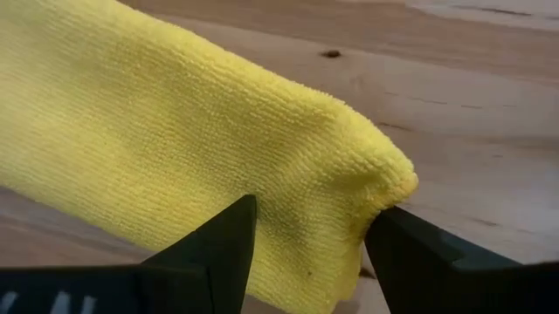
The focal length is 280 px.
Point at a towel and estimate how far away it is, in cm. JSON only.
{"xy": [154, 129], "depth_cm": 11.2}
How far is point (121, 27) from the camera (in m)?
0.103
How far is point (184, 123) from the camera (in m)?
0.109
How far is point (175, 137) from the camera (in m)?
0.111
